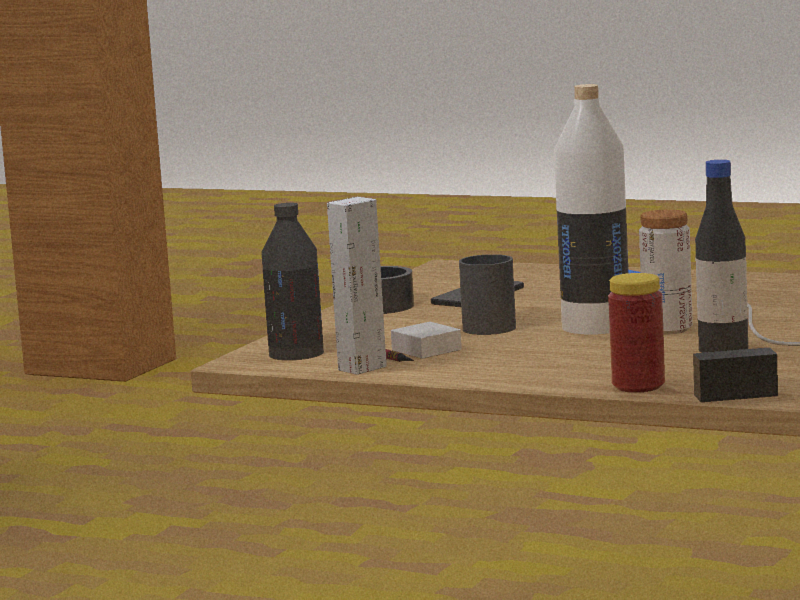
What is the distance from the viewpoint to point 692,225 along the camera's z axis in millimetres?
7206

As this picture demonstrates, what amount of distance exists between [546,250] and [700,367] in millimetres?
4474

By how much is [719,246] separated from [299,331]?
0.531 meters

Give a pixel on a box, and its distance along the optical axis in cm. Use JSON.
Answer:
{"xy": [356, 285], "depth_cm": 268.4}

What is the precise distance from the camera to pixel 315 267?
2.791m

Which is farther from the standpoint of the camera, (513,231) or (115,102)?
(513,231)

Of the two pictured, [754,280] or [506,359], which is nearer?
[506,359]

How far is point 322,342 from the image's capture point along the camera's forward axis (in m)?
2.818

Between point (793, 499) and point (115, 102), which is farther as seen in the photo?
point (115, 102)

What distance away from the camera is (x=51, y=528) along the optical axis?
445.1 centimetres

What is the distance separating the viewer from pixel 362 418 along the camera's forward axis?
5.127 m

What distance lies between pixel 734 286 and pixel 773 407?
0.860ft

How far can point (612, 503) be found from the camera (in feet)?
14.414

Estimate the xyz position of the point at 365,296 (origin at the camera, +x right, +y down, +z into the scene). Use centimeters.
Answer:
(-4.2, -0.4, 269.5)

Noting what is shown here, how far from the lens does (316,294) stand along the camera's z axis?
2.796 m

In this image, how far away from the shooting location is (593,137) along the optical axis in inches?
109.90

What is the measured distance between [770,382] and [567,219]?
0.433 m

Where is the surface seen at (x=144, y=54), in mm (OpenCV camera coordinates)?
(-641, -616, 5610)
